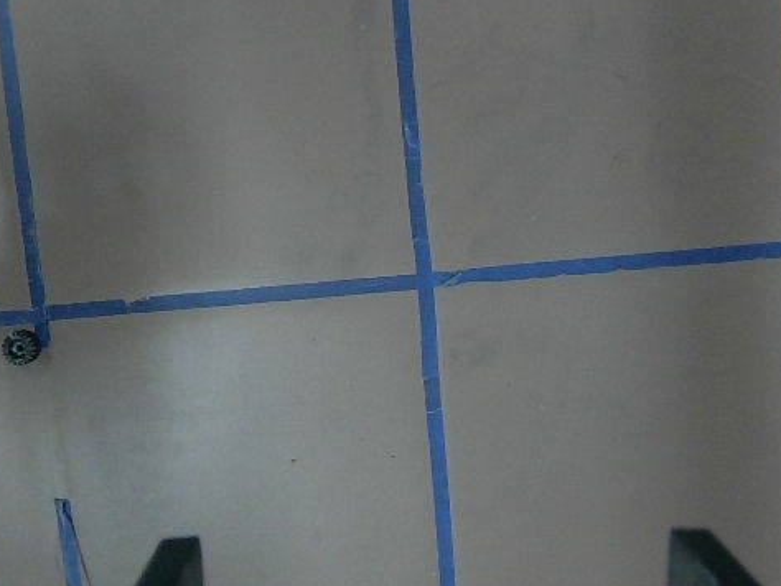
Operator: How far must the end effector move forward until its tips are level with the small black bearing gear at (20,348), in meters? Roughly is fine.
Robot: Approx. 0.32 m.
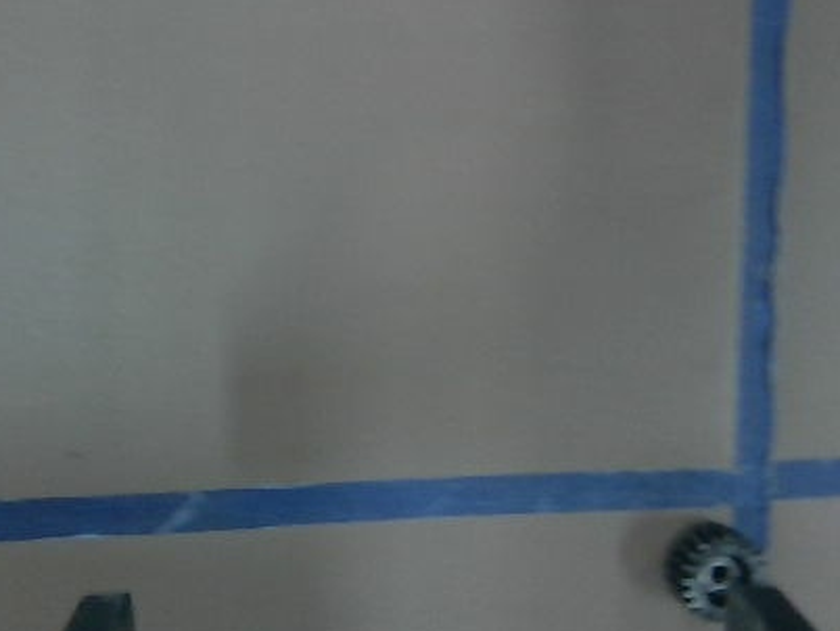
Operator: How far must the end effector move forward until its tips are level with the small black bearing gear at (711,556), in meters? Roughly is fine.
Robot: Approx. 0.07 m.
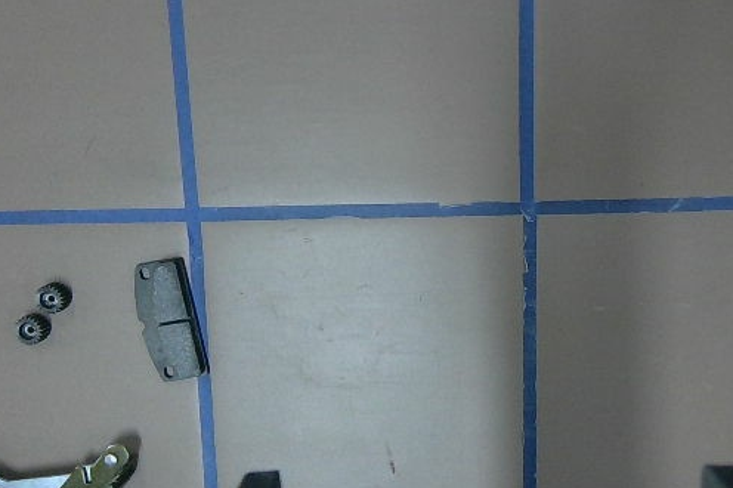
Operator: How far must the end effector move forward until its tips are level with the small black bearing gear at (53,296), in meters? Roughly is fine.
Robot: Approx. 0.33 m.
